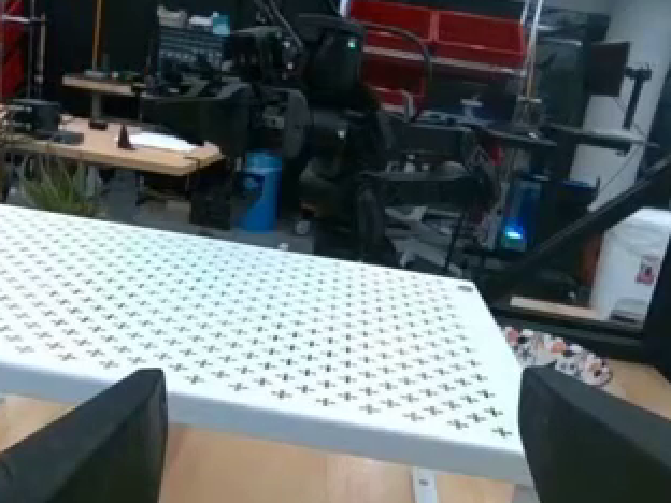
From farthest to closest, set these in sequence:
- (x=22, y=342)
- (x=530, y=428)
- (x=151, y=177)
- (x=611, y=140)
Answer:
1. (x=611, y=140)
2. (x=151, y=177)
3. (x=22, y=342)
4. (x=530, y=428)

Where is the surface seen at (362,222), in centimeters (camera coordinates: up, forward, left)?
(3.0, 75.3, -2.7)

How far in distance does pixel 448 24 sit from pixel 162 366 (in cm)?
349.8

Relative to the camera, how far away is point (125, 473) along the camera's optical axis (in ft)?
0.27

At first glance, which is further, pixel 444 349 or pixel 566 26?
pixel 566 26

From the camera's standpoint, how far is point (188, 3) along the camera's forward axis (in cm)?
347.2

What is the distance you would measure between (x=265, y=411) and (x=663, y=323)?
2.157 feet

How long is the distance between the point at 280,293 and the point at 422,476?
19.0 cm

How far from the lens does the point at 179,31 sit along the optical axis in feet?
11.20

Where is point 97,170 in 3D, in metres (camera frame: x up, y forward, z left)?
(0.223, 1.906, 0.662)

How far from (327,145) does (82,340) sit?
469mm

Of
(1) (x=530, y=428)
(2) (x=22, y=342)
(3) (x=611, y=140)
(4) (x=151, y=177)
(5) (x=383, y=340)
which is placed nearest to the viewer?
(1) (x=530, y=428)

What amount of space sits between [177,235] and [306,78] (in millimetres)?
298

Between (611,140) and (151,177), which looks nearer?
(151,177)

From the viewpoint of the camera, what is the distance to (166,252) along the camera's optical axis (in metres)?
0.39

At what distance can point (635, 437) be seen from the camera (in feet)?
0.27

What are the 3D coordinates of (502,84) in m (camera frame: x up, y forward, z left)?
(0.819, 3.541, -0.815)

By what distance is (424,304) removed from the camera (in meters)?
0.38

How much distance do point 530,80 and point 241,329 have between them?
3522 mm

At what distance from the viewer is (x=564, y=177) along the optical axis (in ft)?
11.60

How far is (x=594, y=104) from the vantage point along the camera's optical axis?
3.59m

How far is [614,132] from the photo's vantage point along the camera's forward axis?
139.46 inches

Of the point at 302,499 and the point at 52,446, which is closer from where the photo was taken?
the point at 52,446
